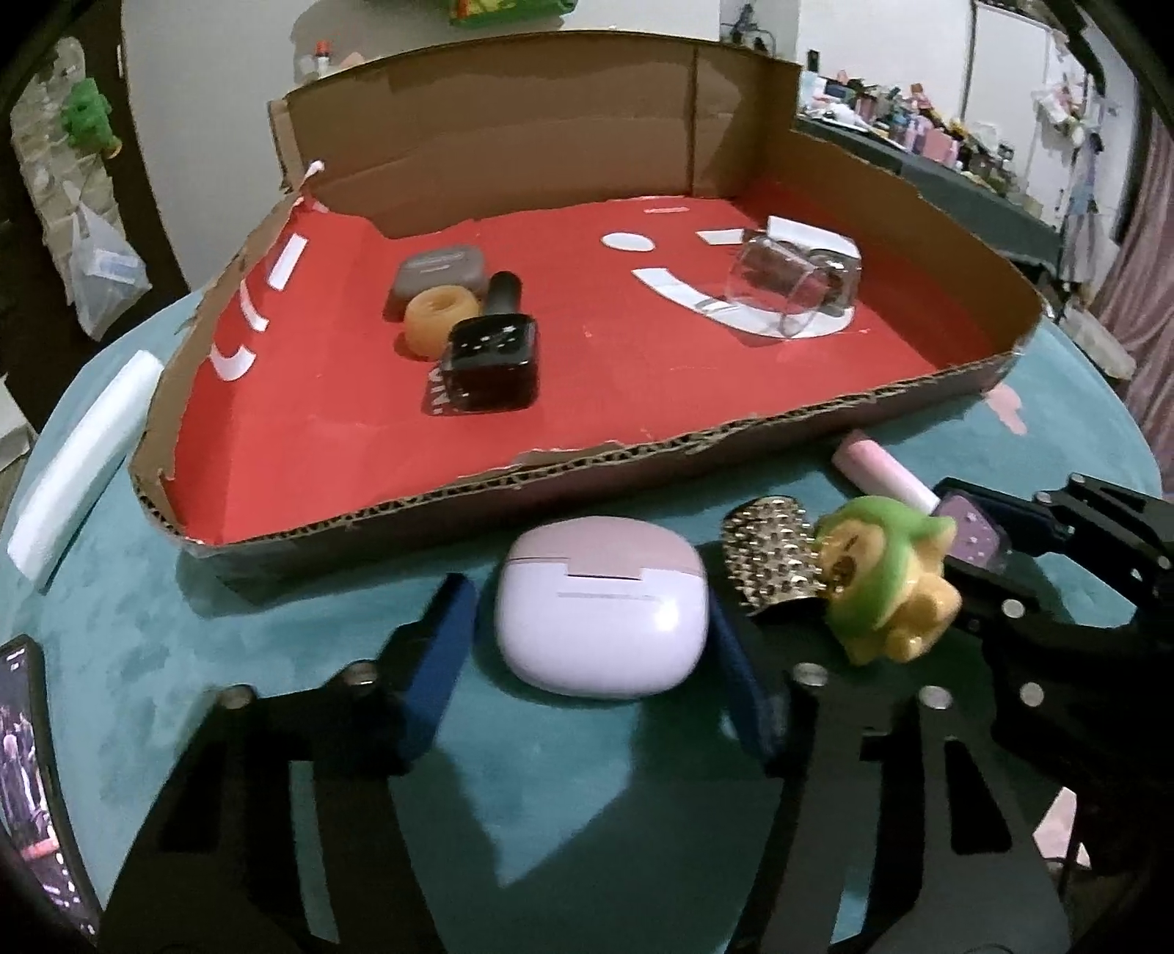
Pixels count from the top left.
Which way in the image, up or down, should the robot move the cardboard box at 734,441 to put it at the grey case at 440,268?
Answer:
up
To get to the cardboard box at 734,441 in this view, which way must the dark nail polish bottle slide, left or right?
Answer:
right
Does the pink earbud case at 602,613 exceed the width that fits between gripper fingers opened to 30 mm? Yes or no?
Answer:
yes
To bring the cardboard box at 734,441 to the grey case at 440,268, should the robot move it toward the left or the right side of the image?
Answer:
left
Looking at the cardboard box at 734,441, would the grey case at 440,268 have to come closer to the camera or go farther from it to end up there?
Answer:
closer
